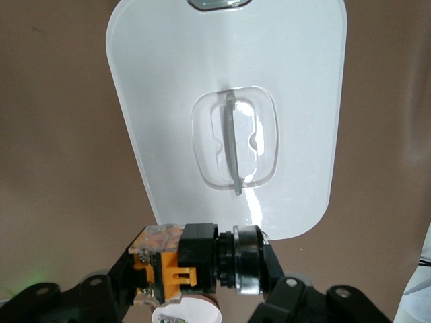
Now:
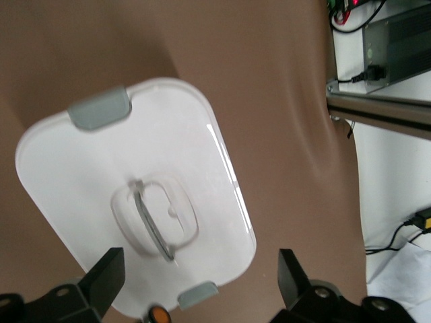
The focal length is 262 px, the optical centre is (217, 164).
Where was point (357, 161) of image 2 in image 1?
out of view
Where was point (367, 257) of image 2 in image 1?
[418, 267]
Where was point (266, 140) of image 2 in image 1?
[363, 102]
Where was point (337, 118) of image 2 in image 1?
out of view
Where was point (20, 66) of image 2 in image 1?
out of view
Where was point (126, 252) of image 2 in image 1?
[190, 171]
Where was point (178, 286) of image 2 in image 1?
[229, 226]
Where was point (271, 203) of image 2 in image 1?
[340, 176]
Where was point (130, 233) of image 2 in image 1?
[201, 150]
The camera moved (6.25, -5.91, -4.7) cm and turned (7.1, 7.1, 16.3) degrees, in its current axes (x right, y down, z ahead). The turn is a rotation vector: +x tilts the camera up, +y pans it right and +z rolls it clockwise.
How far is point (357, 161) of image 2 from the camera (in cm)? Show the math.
In image 1: out of view, so can't triangulate
Estimated depth ≈ 60.9 cm
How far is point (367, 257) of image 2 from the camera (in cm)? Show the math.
In image 1: (418, 267)
Lens distortion: small
Without the rotation = (418, 267) rotated by (-7.1, -7.1, -16.3) degrees = (401, 240)
Disparity in x = 401 − 367 = 34 px
Pixels from centre = 401 − 217 = 184 px
Depth = (focal length × move right − pixels from centre × move ahead) / disparity = (262 × 6.25 − 184 × (-4.7)) / 34 = (1637.5 − (-864.8)) / 34 = 2502.3 / 34 = 73.6 cm
